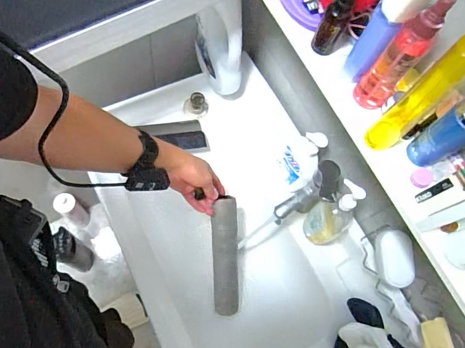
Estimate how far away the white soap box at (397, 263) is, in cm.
62.3
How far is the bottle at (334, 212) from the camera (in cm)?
70.2
